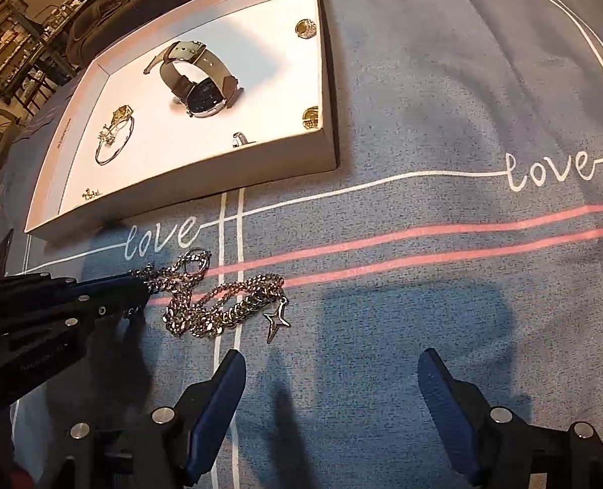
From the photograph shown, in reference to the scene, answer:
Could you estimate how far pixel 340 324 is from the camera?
141 mm

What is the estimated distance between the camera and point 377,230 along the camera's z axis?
0.491 ft

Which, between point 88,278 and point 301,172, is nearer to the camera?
point 301,172

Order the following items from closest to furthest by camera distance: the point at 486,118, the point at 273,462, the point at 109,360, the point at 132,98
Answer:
the point at 273,462 → the point at 486,118 → the point at 109,360 → the point at 132,98

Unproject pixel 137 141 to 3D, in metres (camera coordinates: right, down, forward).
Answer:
(-0.143, -0.092, 0.232)

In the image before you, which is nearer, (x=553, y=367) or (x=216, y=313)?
(x=553, y=367)

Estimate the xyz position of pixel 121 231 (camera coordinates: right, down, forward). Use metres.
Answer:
(-0.136, -0.012, 0.206)

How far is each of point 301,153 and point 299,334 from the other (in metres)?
0.09

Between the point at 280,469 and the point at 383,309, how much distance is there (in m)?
0.09

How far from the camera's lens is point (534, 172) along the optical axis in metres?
0.13

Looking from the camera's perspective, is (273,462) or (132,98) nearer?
(273,462)

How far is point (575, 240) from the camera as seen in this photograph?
0.366 ft

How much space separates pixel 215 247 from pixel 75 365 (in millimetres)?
158

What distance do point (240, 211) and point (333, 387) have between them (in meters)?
0.11

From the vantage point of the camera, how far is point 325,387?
5.17 inches

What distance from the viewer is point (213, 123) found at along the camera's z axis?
0.21 m

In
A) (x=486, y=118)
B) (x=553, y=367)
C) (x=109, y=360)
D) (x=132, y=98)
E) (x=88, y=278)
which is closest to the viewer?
(x=553, y=367)

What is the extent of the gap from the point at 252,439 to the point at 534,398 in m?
0.14

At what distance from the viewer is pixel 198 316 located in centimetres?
16.8

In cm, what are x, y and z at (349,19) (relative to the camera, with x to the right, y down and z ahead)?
(3.4, -18.8, 20.5)

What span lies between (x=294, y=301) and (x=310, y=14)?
0.25m

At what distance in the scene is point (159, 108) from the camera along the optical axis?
0.24m

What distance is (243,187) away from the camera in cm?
18.5
